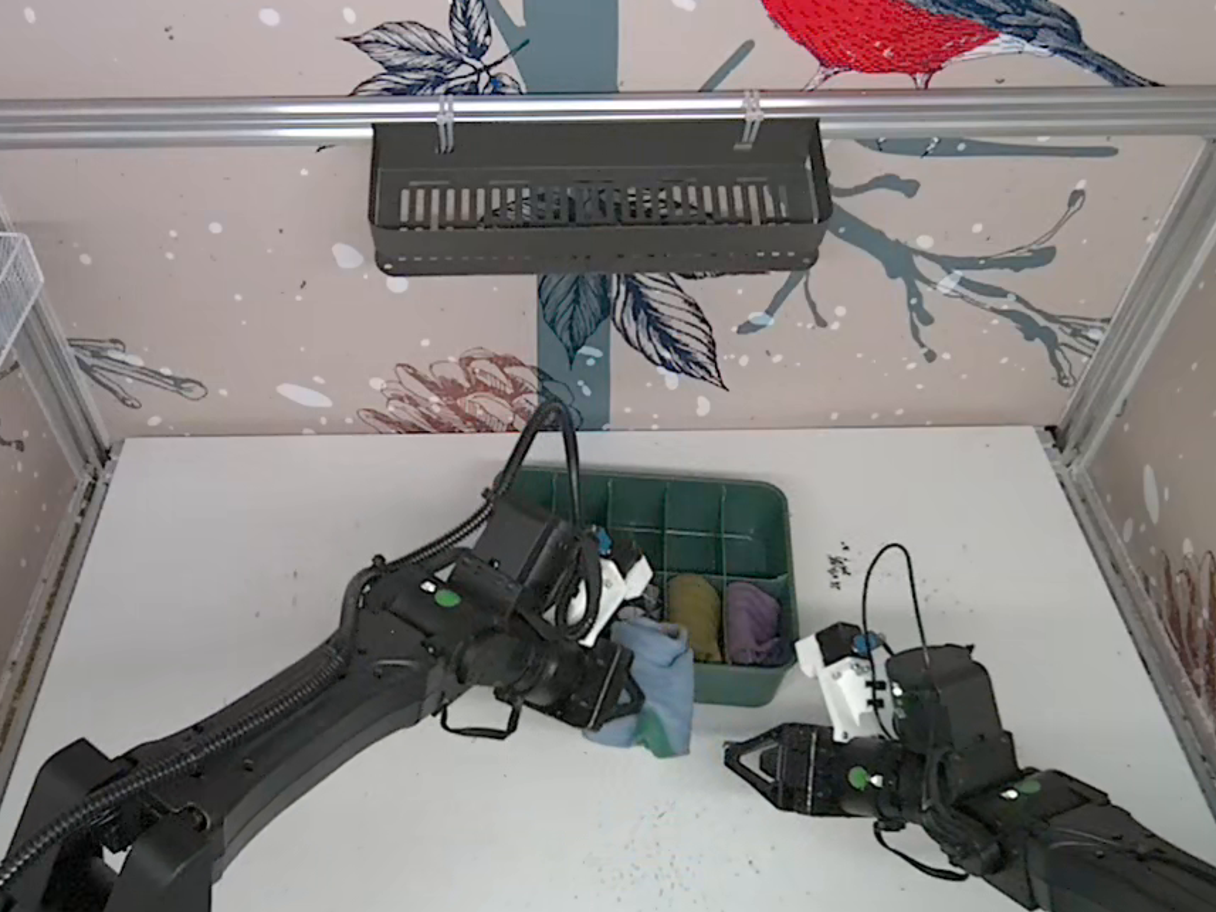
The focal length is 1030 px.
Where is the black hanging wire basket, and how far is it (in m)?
(503, 196), 1.075 m
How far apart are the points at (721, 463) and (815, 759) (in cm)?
52.2
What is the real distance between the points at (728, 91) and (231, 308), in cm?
56.1
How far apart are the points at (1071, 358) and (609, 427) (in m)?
0.539
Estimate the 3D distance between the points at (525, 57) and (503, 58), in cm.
2.1
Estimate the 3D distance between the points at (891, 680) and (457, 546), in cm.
31.0
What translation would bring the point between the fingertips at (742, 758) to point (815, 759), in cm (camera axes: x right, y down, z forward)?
3.2, -2.2, -10.2
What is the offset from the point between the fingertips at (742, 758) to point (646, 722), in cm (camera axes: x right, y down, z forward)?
-8.7, -4.0, -5.4
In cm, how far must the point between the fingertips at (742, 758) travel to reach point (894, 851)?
14.7
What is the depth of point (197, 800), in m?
0.470
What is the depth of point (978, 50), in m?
0.927
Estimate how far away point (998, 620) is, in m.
1.070
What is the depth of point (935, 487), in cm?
119.3
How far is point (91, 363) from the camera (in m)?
1.181
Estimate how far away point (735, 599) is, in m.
0.995
